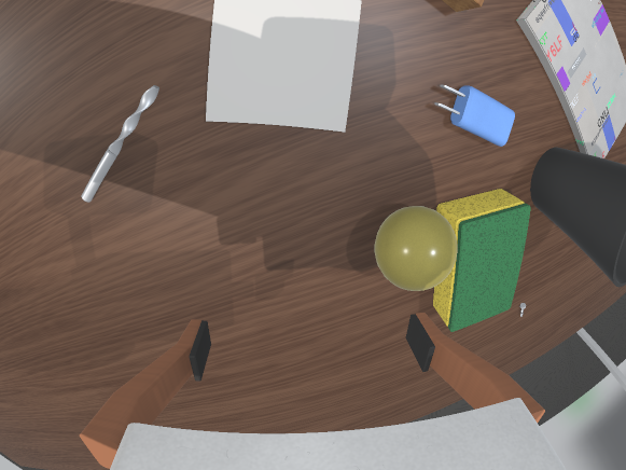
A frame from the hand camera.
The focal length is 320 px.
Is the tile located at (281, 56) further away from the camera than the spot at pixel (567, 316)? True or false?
False
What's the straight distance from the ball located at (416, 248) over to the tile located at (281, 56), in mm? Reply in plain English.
Close to 135 millimeters.
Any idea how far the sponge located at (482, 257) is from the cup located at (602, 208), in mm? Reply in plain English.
Straight line: 100 millimeters.
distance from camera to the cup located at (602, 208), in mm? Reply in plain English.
Depth: 157 millimeters.
